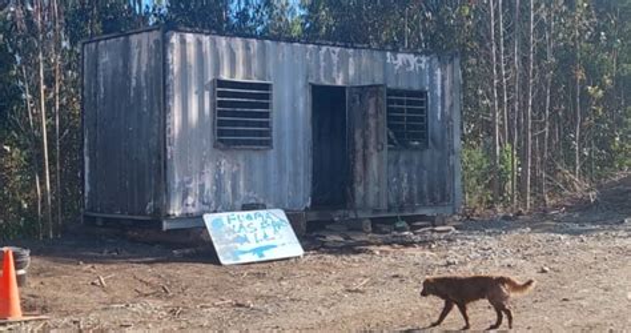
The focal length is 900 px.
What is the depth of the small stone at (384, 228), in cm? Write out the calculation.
Opposite edges: (373, 228), (393, 229)
True span: about 33.2 cm
Span in the image = sqrt((393 - 373)^2 + (229 - 228)^2) = 20 px
Distance = focal length * true span / span in the image = 900 * 33.2 / 20 = 1494.0 cm
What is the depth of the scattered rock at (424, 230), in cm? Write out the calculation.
Opposite edges: (413, 232), (433, 227)
True span: about 35.6 cm
Span in the image = sqrt((433 - 413)^2 + (232 - 227)^2) = 21 px
Distance = focal length * true span / span in the image = 900 * 35.6 / 21 = 1525.7 cm
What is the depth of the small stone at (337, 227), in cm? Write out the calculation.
Opposite edges: (325, 226), (347, 227)
True span: about 36.2 cm
Span in the image = sqrt((347 - 325)^2 + (227 - 226)^2) = 22 px
Distance = focal length * true span / span in the image = 900 * 36.2 / 22 = 1480.9 cm
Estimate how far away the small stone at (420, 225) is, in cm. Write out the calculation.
Opposite edges: (409, 226), (431, 222)
True span: about 38.6 cm
Span in the image = sqrt((431 - 409)^2 + (226 - 222)^2) = 22 px
Distance = focal length * true span / span in the image = 900 * 38.6 / 22 = 1579.1 cm
